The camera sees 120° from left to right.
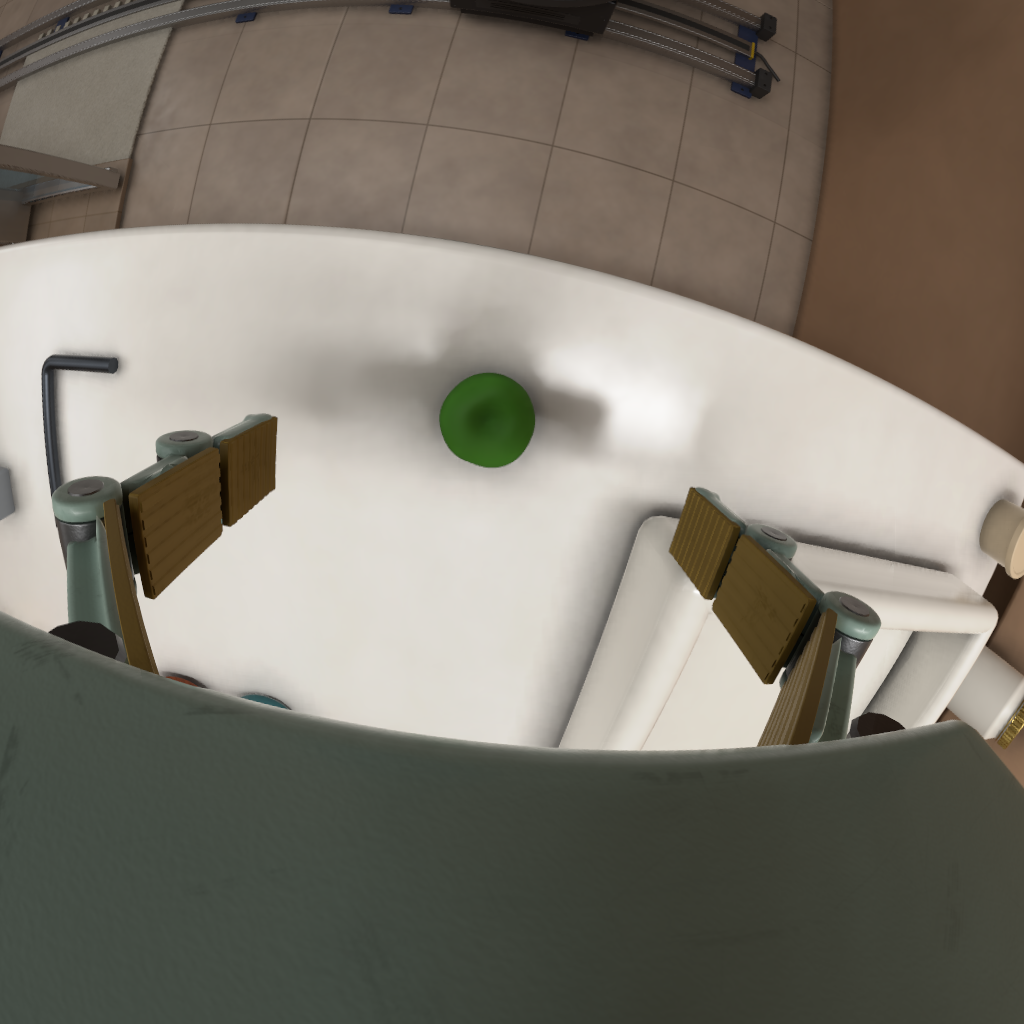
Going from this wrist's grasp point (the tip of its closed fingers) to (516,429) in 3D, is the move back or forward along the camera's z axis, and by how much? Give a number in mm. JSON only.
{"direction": "forward", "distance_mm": 62}

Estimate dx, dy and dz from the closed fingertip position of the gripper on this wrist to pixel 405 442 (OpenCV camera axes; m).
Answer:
(-0.053, -0.032, 0.094)

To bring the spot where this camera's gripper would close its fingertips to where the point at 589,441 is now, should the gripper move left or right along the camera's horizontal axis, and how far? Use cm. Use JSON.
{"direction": "right", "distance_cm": 6.1}

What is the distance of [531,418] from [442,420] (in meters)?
0.049

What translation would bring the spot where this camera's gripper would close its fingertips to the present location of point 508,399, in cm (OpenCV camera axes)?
(1.1, -4.8, 5.4)

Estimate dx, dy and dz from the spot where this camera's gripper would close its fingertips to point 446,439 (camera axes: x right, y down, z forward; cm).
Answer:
(-2.3, -2.8, 6.3)

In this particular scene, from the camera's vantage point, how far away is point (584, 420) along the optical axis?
293 mm

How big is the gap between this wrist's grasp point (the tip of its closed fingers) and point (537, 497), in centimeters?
11.5

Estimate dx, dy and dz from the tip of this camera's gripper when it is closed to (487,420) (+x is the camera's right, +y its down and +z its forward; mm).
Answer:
(-1, -39, 63)

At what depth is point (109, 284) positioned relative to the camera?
234 mm

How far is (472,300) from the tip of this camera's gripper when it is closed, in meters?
0.128

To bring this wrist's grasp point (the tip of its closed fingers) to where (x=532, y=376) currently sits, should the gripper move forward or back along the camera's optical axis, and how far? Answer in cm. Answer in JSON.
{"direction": "forward", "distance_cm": 8.2}

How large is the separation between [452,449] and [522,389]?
5.1 cm

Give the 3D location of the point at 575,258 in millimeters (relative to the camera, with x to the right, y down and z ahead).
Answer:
(148, -590, 1026)

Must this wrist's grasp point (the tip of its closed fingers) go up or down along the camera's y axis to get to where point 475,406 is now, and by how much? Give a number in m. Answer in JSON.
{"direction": "up", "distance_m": 0.045}

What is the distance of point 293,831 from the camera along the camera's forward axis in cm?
2.2

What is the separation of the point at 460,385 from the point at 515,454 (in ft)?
0.160

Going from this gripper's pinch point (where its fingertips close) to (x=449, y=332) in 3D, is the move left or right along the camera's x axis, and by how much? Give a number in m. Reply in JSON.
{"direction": "left", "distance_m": 0.024}

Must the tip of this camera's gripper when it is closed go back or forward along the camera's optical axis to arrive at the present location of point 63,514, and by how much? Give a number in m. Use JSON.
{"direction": "back", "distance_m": 0.116}

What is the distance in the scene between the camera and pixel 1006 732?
0.986ft
